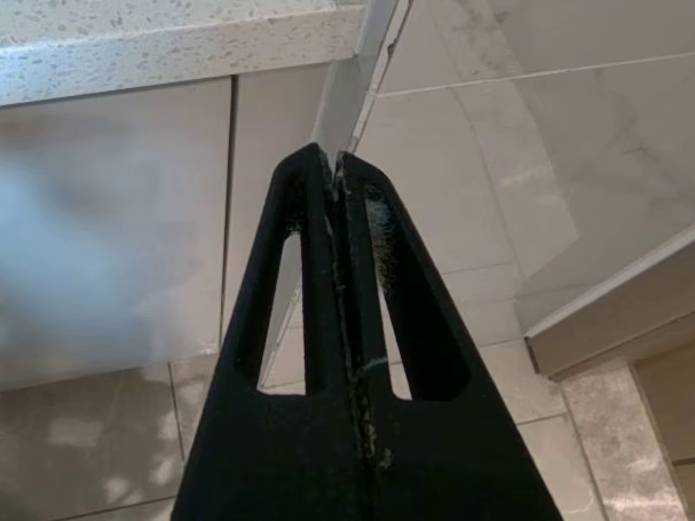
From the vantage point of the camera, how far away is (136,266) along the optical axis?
0.627 meters

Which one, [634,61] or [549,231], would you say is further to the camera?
[549,231]

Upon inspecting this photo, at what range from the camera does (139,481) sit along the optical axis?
41.23 inches

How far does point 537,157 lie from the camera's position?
0.511 m

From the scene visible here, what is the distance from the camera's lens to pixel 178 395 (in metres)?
1.067

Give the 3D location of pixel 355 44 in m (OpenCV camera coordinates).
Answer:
(0.003, -0.104, 0.353)

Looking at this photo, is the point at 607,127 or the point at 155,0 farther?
the point at 607,127

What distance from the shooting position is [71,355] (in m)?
0.898

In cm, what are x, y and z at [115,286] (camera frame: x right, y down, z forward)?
(-21.7, 2.4, 67.0)

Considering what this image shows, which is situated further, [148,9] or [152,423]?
[152,423]

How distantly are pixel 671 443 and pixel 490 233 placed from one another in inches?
27.34

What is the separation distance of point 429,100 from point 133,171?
0.191 meters

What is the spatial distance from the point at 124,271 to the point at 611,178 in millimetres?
405

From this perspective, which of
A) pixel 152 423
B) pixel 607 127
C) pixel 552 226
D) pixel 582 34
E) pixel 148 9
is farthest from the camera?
pixel 152 423

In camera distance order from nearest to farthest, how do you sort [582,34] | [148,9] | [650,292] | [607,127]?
[148,9] → [582,34] → [607,127] → [650,292]

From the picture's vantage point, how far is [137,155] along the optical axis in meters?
0.436

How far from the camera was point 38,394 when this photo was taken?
1036mm

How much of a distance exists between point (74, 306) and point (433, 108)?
44.9cm

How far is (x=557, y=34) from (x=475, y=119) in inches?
3.14

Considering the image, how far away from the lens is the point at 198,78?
340 millimetres

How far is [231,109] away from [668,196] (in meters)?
0.420

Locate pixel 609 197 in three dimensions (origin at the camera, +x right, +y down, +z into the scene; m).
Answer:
(0.212, -0.053, 0.636)

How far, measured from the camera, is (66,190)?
17.90 inches
